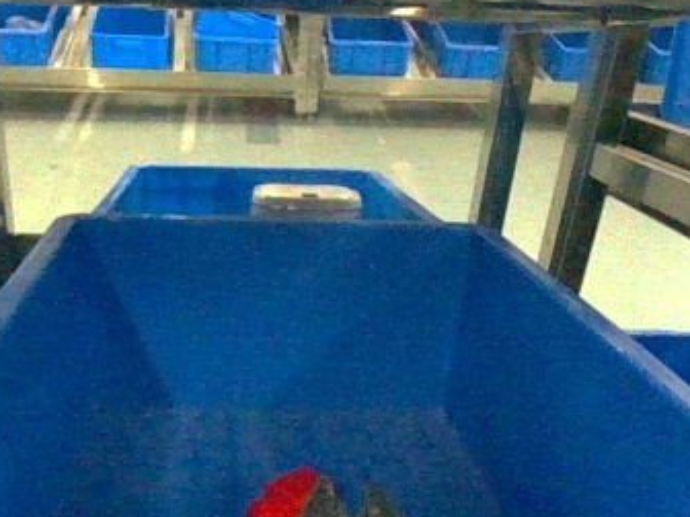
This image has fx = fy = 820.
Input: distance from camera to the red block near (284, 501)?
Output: 52.9 centimeters
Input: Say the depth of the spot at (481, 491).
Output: 62.0 centimeters
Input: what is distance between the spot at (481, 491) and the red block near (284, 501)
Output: 17.0 centimeters
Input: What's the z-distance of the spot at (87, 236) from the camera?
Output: 65.0 centimeters
